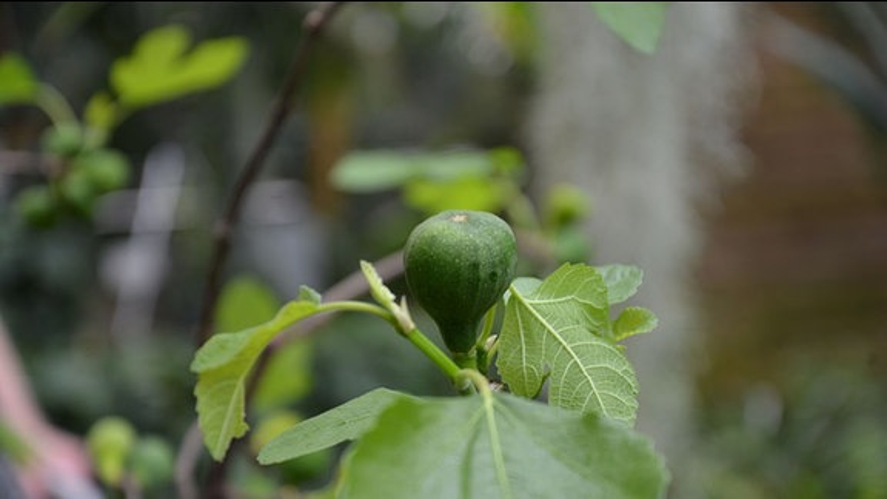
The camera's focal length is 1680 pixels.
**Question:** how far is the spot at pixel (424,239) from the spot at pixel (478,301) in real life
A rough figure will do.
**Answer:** 1 in

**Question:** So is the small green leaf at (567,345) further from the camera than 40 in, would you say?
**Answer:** no

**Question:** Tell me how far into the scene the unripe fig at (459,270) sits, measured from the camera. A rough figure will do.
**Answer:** 19 in

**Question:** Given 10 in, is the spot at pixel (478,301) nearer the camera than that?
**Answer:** no

